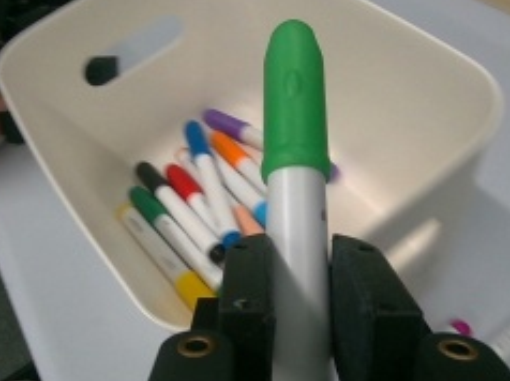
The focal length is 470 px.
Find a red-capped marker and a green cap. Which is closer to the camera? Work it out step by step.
Red-capped marker: at (181, 180), depth ~ 37.4 cm
Green cap: at (294, 129), depth ~ 12.0 cm
Depths: 12.0 < 37.4
Closer: green cap
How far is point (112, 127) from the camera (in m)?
0.373
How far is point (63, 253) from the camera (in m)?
0.388
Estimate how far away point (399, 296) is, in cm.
7.7
